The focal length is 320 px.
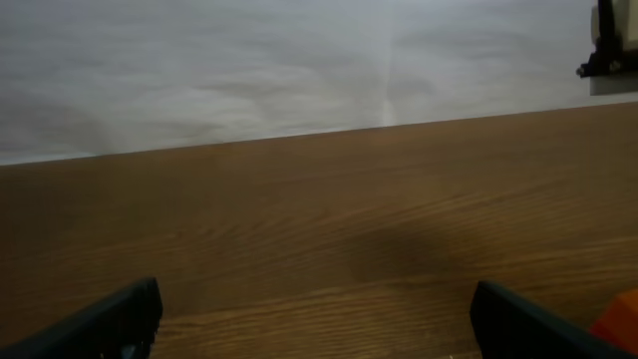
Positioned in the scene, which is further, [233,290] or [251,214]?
[251,214]

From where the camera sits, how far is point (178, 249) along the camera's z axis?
36.8 centimetres

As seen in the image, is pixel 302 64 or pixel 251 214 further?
pixel 302 64

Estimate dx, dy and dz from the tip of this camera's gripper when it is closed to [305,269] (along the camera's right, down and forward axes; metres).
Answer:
(-0.007, 0.057, 0.239)

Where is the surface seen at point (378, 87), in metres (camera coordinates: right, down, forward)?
(0.130, -0.182, 0.633)

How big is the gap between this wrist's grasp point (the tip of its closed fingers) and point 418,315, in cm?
22.4

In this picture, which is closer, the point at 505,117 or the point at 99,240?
the point at 99,240

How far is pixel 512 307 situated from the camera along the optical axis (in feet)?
0.249

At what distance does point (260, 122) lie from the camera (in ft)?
2.063

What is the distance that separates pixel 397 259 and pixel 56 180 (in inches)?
21.36

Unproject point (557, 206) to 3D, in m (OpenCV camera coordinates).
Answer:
(0.320, 0.035, 0.416)

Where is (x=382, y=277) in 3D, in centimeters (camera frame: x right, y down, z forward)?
(7.0, 9.7, 32.2)

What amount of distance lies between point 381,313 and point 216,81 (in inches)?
18.68

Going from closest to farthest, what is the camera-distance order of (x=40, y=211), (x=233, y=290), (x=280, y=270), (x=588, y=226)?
(x=233, y=290) → (x=280, y=270) → (x=588, y=226) → (x=40, y=211)

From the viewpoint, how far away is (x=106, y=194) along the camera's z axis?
47.8 centimetres

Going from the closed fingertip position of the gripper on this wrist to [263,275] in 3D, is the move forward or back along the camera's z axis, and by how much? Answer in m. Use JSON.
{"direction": "forward", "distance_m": 0.234}

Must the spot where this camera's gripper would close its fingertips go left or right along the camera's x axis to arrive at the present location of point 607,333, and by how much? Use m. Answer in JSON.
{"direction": "right", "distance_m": 0.207}

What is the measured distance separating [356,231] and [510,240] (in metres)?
0.173

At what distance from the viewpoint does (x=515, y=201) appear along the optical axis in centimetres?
42.8

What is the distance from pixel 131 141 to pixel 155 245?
31.2 cm

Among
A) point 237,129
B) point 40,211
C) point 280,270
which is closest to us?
point 280,270

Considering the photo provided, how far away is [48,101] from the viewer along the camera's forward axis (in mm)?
538

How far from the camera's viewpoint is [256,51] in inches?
22.16

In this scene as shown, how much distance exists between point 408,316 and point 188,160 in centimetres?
44.7

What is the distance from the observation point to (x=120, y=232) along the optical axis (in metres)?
0.397

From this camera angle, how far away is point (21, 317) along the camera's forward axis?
0.294m

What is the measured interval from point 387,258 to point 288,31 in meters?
0.418
